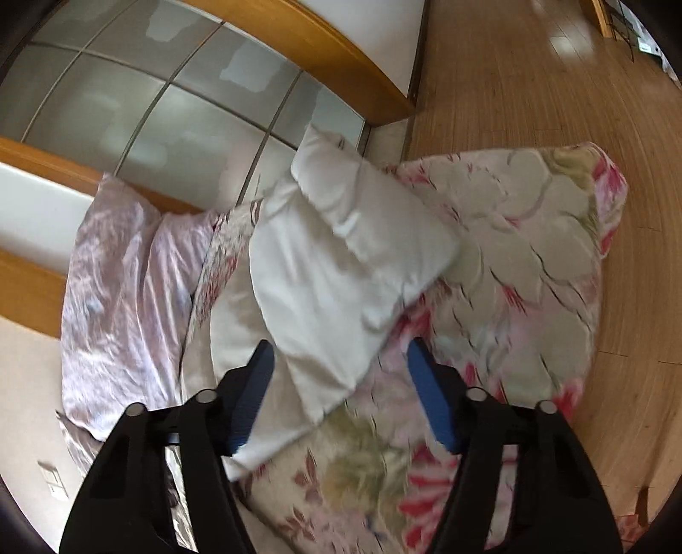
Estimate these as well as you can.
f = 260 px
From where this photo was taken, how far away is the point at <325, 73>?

96.2 cm

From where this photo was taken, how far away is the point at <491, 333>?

9.0 cm

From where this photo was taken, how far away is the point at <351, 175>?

10.8 cm

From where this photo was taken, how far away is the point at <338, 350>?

11.4 cm

